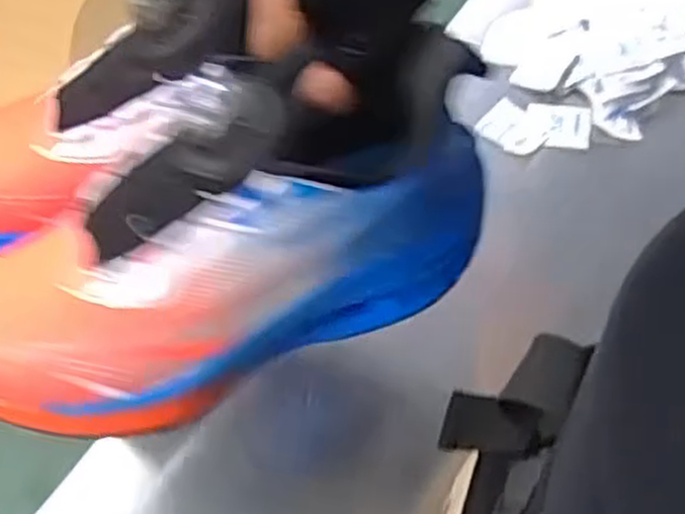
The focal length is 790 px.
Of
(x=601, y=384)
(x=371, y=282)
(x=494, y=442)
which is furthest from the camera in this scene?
(x=494, y=442)

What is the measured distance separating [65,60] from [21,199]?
22.1 centimetres

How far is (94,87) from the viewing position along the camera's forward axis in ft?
1.13

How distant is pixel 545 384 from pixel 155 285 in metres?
0.16

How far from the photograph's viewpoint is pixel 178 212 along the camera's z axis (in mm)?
292

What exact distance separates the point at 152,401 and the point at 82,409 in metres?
0.03

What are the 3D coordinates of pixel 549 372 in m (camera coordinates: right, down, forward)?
(0.084, 0.047, 0.341)

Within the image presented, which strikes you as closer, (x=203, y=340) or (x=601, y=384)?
(x=601, y=384)

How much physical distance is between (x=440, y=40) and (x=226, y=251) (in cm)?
11.9

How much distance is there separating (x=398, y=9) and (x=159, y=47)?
3.98 inches

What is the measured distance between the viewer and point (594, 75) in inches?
24.55

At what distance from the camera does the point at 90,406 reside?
1.034ft

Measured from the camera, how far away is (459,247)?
356mm

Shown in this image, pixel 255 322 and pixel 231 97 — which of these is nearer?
pixel 231 97

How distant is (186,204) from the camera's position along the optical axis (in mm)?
291

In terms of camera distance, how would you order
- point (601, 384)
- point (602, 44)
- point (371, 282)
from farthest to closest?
point (602, 44) > point (371, 282) > point (601, 384)

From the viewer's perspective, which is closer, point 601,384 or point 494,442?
point 601,384

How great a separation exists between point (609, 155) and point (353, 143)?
334 millimetres

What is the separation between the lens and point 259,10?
31.8 centimetres

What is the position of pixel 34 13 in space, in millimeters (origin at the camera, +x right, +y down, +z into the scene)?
(-218, -173, 540)

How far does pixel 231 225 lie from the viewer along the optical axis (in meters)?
0.29

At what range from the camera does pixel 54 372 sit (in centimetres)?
30.8

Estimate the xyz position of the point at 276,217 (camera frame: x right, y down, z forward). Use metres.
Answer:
(-0.025, -0.015, 0.296)
